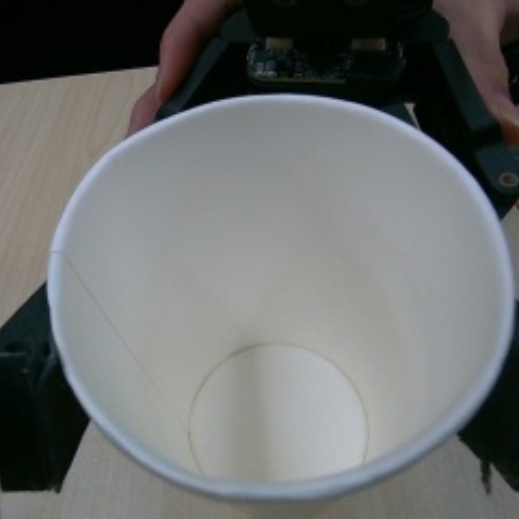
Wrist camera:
The scene depth at the white paper cup located at <282, 297> is 12.8 cm.
A grasp on the white paper cup located at <282, 297> requires a jaw opening of about 6.4 cm.
